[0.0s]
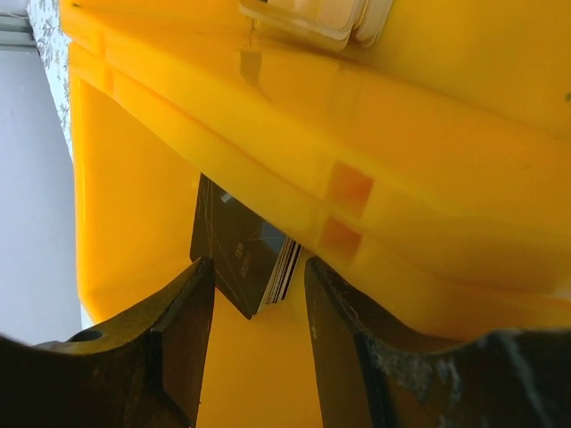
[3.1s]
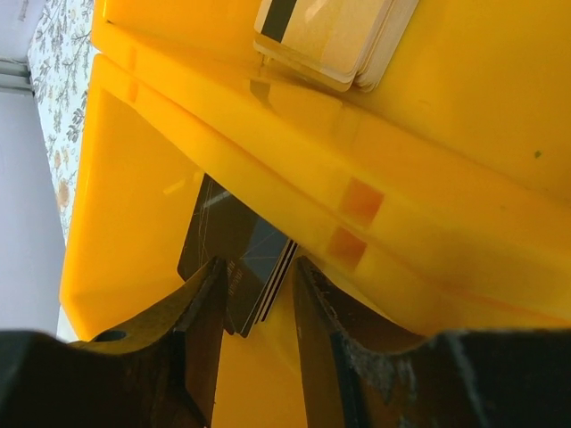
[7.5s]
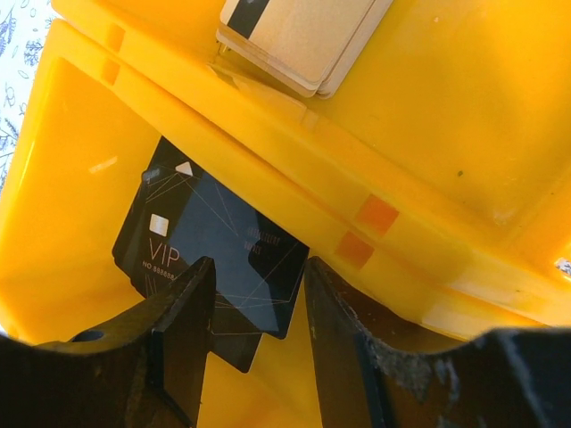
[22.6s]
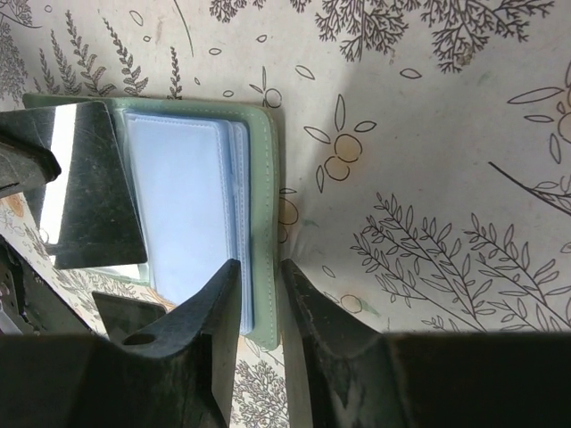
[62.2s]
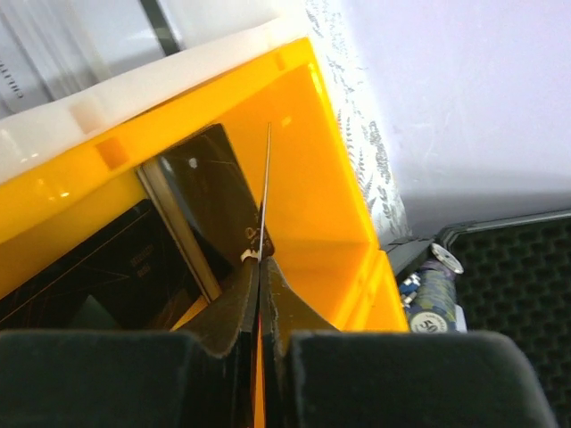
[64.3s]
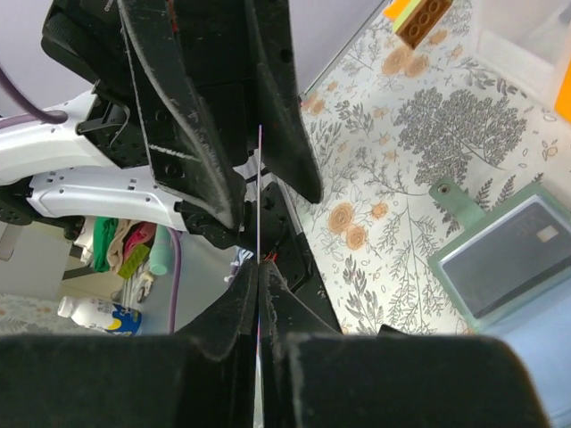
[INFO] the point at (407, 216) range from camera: 0.394 m
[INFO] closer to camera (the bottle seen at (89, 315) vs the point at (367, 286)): the point at (367, 286)
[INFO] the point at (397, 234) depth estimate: 0.395 m
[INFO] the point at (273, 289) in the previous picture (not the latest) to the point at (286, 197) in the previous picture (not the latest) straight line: 0.115 m
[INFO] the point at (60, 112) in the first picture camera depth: 0.386 m
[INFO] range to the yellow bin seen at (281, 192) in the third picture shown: 0.091 m
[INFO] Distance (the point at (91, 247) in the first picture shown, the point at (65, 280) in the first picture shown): 0.359 m
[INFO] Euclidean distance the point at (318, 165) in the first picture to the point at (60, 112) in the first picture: 0.401 m
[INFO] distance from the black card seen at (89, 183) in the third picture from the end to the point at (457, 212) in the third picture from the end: 0.162 m
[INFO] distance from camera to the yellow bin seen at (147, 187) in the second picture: 0.165 m
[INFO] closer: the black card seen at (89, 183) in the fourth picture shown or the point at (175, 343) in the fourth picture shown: the point at (175, 343) in the fourth picture shown
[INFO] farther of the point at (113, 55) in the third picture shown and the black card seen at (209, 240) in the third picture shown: the black card seen at (209, 240) in the third picture shown
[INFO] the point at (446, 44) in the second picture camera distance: 0.127 m
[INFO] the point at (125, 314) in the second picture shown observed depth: 0.179 m
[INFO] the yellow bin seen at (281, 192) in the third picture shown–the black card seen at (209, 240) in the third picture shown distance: 0.092 m
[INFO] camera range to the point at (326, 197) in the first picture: 0.082 m
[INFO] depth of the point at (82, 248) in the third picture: 0.178 m
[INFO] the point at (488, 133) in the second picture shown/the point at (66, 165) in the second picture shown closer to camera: the point at (488, 133) in the second picture shown
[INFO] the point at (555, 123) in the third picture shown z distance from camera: 0.129 m
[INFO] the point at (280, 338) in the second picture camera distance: 0.183 m
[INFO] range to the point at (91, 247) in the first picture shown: 0.161 m
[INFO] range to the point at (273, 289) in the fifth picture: 0.106 m
